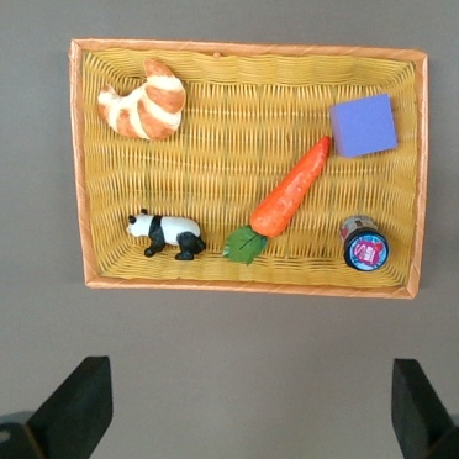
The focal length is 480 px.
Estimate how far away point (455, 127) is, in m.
0.595
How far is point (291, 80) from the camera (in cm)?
57.2
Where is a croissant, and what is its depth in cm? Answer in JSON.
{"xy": [147, 114], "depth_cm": 54.3}
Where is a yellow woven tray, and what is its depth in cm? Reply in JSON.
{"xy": [259, 99], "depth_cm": 58.6}
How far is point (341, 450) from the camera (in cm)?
66.2
